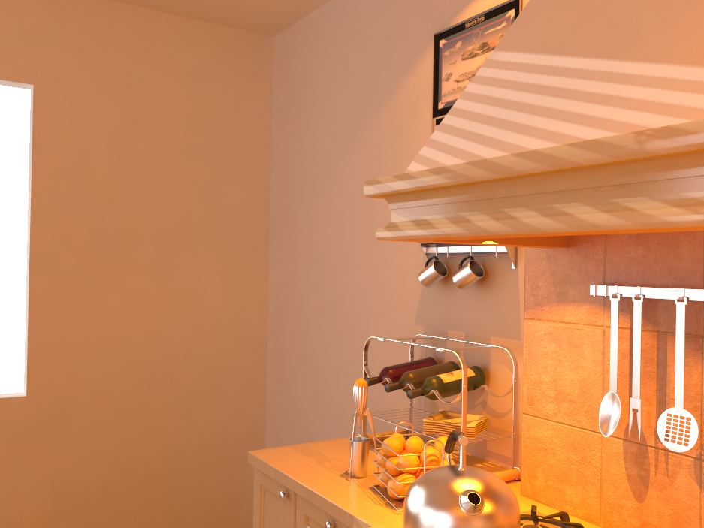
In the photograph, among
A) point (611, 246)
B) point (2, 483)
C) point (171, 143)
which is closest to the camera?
point (611, 246)

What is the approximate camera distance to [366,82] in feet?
9.06

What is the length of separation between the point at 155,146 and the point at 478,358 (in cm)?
192

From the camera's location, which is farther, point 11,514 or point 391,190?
point 11,514

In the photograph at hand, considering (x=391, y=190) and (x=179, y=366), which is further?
(x=179, y=366)

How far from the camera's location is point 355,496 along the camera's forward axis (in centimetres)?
177

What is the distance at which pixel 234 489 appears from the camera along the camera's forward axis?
11.3ft

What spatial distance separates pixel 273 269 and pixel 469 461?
1686 millimetres

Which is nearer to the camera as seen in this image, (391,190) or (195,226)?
(391,190)

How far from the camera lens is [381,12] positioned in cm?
268

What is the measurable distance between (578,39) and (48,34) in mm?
2556

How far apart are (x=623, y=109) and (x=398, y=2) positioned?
5.79 feet

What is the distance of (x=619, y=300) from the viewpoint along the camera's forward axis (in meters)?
1.50

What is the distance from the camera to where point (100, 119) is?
10.1ft

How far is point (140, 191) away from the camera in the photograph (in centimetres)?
317

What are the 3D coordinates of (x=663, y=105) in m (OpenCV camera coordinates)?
(0.45, -0.23, 0.95)

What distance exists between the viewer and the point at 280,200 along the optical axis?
343 cm

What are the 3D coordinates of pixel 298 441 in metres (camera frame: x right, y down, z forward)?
(-0.26, 0.85, 3.21)

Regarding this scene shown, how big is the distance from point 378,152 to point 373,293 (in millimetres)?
569

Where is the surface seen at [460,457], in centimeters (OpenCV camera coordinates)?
(23, 40, 138)

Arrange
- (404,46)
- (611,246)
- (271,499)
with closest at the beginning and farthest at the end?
(611,246)
(271,499)
(404,46)

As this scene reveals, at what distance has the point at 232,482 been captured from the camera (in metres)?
3.43

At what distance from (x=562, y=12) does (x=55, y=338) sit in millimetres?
2554
